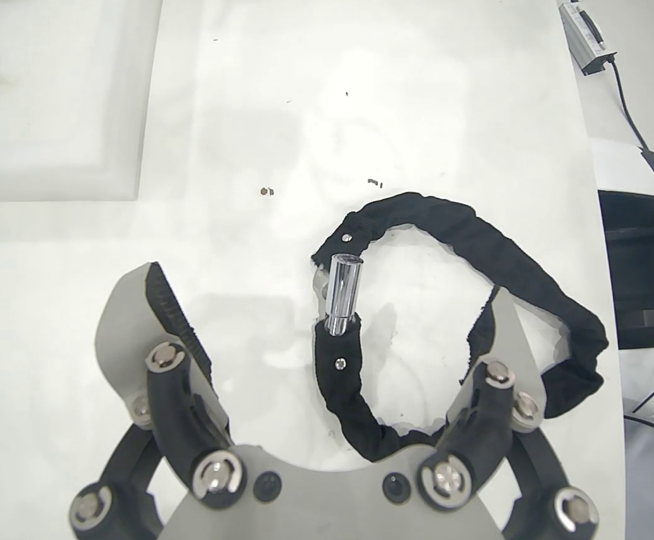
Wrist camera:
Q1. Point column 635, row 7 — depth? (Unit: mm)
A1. 1197 mm

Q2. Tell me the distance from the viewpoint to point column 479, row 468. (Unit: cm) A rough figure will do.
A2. 6 cm

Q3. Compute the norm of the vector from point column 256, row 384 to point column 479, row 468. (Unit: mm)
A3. 158 mm

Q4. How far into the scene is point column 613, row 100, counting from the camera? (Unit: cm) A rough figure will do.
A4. 107 cm

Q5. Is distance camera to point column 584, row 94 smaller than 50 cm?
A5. no

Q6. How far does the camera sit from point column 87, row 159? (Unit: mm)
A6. 168 mm

